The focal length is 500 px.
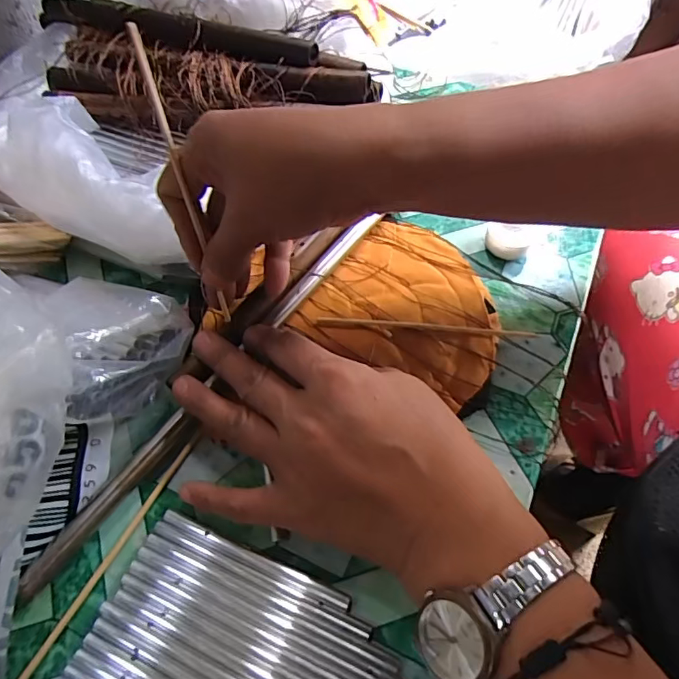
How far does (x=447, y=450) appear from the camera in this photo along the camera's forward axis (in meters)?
0.213

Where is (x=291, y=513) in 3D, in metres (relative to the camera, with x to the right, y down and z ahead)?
(-0.021, 0.077, 0.220)

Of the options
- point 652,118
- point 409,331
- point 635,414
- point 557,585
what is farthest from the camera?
point 635,414

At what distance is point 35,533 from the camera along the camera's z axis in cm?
23.3

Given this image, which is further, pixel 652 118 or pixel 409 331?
pixel 409 331

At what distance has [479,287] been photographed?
31.3 centimetres

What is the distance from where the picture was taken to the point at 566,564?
187 millimetres

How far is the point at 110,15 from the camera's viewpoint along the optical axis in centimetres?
36.7

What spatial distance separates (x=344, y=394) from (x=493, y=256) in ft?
0.557

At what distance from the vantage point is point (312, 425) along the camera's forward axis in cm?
21.2

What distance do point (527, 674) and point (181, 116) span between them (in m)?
0.360

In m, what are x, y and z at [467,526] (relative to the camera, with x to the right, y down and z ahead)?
(0.050, 0.073, 0.195)

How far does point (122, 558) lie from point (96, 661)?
43 millimetres

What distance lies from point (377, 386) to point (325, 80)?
0.734ft

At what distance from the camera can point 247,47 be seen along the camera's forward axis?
0.343 meters

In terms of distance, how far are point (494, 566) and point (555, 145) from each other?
0.170 meters

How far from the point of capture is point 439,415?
0.224 metres

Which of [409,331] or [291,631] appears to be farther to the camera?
[409,331]

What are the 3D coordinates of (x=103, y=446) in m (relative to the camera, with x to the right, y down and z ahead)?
(-0.122, 0.055, 0.258)

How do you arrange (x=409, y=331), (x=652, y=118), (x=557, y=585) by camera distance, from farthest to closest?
(x=409, y=331) → (x=652, y=118) → (x=557, y=585)

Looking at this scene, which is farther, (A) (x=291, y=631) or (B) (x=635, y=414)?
(B) (x=635, y=414)

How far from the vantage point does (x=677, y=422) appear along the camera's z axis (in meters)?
0.392
